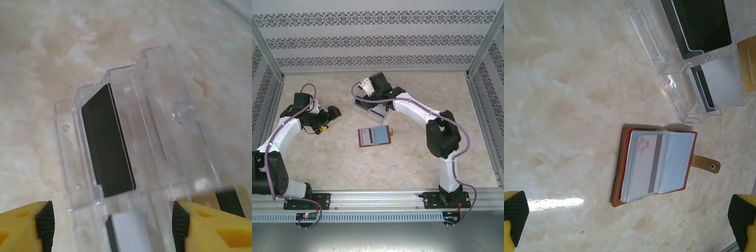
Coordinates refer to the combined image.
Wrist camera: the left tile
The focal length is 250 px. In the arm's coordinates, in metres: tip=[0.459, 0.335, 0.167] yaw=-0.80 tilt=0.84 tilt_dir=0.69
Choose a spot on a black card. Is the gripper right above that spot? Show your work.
Black card: pixel (107, 139)
Where the gripper would land: (99, 218)
Gap right in the picture ≈ 0.004 m
Gap up in the picture ≈ 0.059 m
Picture right, in the arm's axes = (cos(yaw), sin(yaw)) = (cos(-0.80), sin(-0.80)) = (0.697, -0.717)
Picture up, in the arm's axes = (-sin(yaw), cos(yaw)) = (0.717, 0.697)
Move = gap right × picture right + gap up × picture up = 0.004 × (0.697, -0.717) + 0.059 × (0.717, 0.697) = (0.045, 0.038) m
Goal = tip + move = (0.459, 0.335) + (0.045, 0.038) = (0.504, 0.373) m
Distance to move = √(0.045² + 0.038²) = 0.059 m
Lined up (within 0.02 m)? 0.059 ≥ 0.02, so no
